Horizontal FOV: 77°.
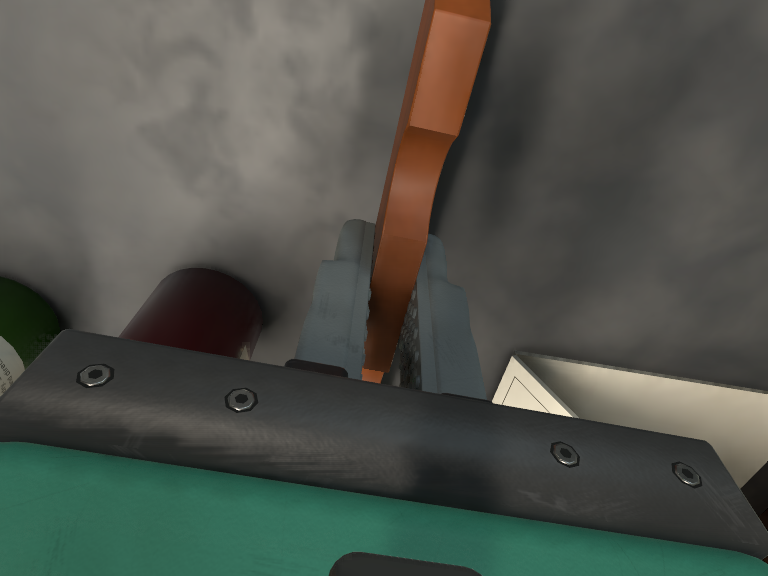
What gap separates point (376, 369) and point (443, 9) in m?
0.098

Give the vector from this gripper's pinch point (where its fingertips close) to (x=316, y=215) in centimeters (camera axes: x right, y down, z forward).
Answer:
(-3.4, -2.2, 6.4)

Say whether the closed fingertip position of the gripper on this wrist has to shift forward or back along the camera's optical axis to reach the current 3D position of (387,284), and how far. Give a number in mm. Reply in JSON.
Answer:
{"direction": "back", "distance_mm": 32}

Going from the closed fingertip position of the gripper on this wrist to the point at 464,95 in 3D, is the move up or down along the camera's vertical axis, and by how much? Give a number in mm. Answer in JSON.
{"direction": "up", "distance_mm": 29}

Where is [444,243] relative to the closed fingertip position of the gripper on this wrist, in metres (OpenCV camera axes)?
(0.028, -0.009, 0.071)

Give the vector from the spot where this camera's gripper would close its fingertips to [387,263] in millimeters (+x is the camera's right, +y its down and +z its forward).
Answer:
(-1, 6, -36)

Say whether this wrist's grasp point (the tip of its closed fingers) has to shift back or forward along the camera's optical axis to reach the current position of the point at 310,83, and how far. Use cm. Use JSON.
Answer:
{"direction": "forward", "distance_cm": 3.2}

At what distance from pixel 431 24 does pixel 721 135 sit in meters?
0.171

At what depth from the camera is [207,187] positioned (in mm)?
222

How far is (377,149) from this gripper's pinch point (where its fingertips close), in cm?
6.7

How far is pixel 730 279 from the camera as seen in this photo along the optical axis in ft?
0.795

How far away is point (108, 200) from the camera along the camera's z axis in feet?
0.744

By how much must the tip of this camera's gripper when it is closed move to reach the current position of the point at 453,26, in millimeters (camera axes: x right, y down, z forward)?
(12, -41, -67)

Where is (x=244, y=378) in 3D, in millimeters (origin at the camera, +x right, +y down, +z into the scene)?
(-22, 14, 74)

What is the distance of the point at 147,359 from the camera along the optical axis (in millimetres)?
73

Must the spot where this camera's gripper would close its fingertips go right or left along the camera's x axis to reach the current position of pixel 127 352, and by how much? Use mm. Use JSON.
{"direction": "left", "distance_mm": 41}

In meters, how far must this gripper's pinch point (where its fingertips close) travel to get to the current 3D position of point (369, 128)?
0.070

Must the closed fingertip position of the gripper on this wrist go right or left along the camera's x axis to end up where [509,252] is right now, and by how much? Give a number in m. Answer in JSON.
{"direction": "right", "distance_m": 0.060}

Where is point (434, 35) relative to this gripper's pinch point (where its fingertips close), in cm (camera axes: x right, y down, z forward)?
(0.9, -3.9, -6.6)

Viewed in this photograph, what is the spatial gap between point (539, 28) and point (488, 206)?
0.242 ft
